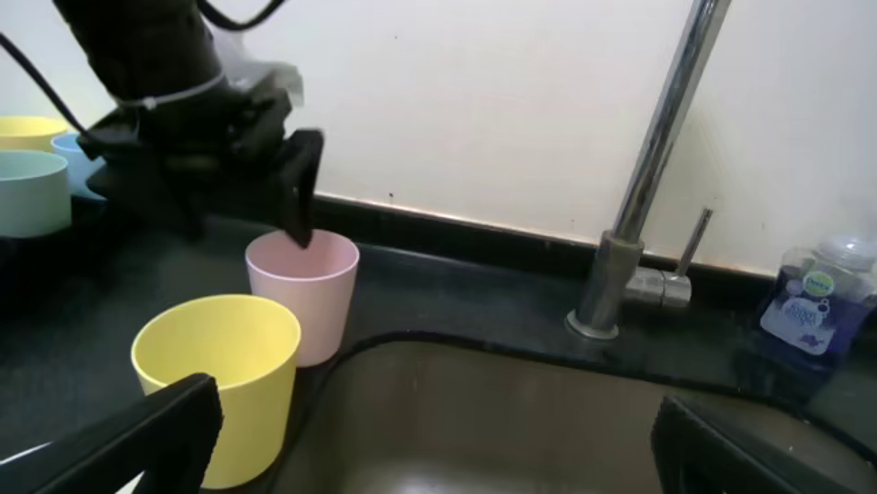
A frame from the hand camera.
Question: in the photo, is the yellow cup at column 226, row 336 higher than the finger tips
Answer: Yes

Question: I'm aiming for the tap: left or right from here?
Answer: Right

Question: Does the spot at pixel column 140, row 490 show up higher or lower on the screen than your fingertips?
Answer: Lower

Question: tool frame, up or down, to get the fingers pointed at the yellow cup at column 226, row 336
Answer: Down

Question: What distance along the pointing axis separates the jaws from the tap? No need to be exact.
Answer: About 259 mm

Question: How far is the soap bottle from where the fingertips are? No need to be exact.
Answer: About 442 mm

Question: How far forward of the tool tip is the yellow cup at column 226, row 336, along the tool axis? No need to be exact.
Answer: About 135 mm

